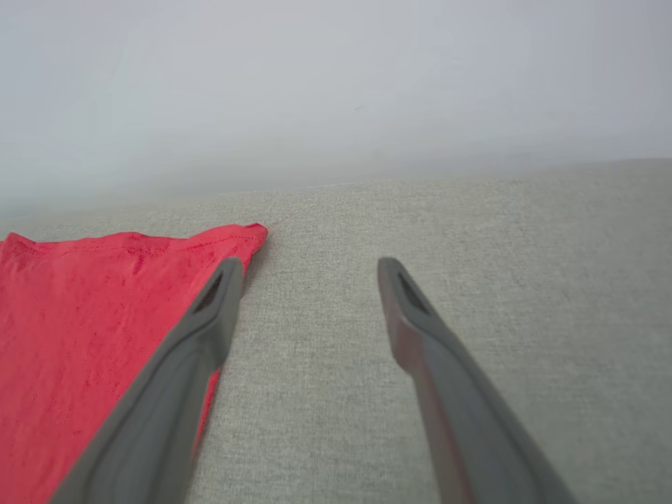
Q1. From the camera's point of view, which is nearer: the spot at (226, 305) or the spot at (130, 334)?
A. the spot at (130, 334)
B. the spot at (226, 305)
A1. B

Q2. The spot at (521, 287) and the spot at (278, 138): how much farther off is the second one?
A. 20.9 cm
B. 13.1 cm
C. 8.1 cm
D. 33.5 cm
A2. A

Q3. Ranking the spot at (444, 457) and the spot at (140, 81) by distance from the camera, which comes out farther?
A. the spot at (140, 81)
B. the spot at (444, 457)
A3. A

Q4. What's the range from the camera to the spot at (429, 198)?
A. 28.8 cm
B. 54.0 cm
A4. A

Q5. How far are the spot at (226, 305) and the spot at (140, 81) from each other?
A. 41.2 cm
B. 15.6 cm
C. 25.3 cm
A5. A

